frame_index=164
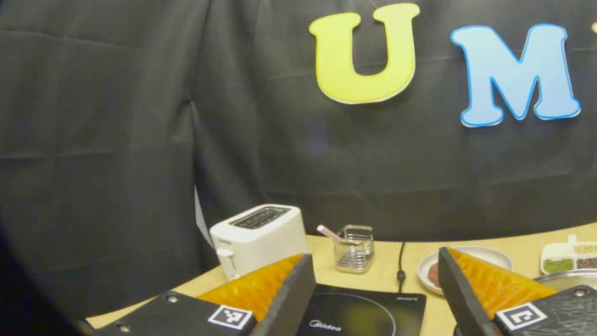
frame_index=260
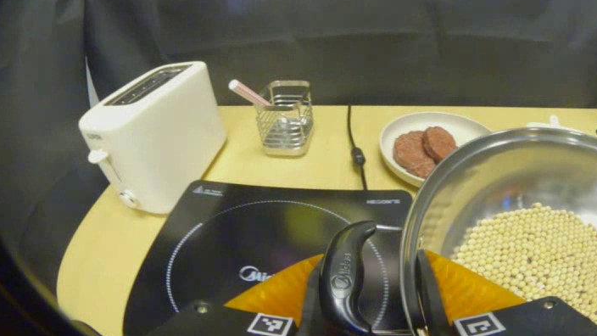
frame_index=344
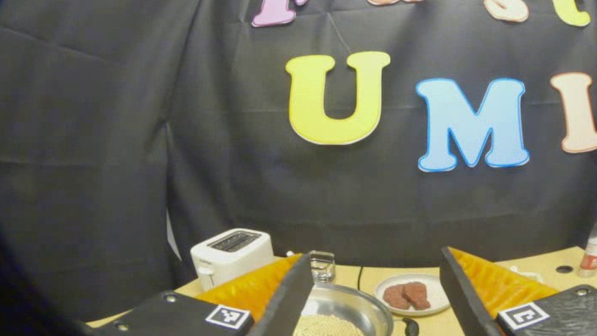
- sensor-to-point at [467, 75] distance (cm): 70.2
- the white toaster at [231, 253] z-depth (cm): 62.1
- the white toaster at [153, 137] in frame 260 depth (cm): 32.8
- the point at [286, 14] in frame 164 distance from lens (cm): 82.6
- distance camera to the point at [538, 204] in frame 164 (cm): 53.9
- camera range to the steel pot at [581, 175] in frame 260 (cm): 16.5
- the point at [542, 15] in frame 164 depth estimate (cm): 42.7
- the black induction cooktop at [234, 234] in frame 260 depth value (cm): 28.0
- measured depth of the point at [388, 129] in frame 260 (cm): 45.9
